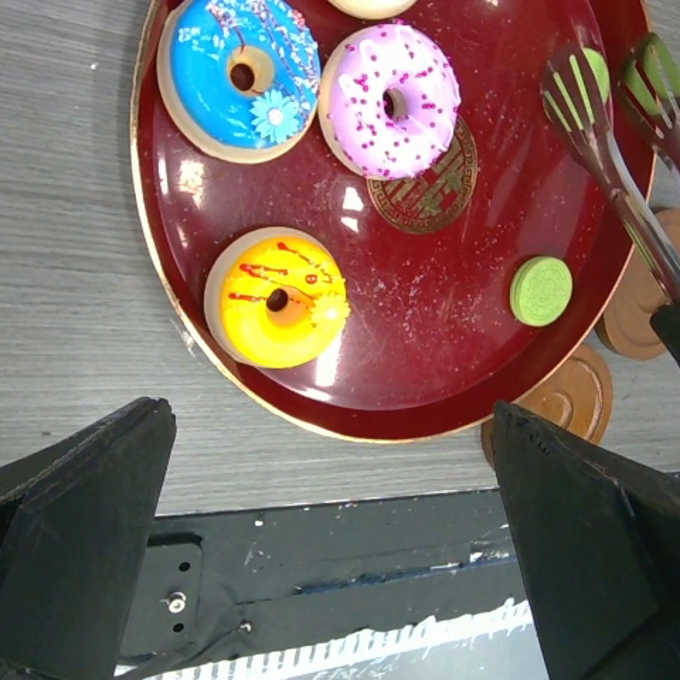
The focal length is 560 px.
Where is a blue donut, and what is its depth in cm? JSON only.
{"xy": [216, 31], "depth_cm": 21.3}
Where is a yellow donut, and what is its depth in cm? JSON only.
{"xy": [275, 289], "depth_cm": 25.6}
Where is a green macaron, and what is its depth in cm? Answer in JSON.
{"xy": [543, 282], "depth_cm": 34.6}
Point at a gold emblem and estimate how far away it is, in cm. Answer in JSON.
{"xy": [422, 204], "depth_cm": 30.5}
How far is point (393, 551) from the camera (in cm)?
37.3
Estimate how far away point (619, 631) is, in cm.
8.4
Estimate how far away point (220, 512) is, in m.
0.315
